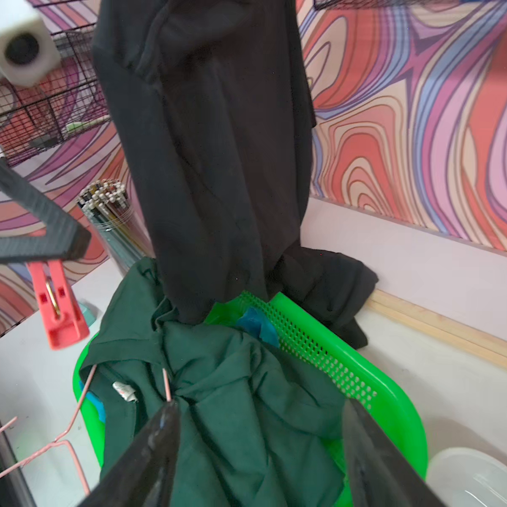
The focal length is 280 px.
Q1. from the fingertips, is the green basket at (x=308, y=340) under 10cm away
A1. no

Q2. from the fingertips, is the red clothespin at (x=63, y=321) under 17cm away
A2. yes

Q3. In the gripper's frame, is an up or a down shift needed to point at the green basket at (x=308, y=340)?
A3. down

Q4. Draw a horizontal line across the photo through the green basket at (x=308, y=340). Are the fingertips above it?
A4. no

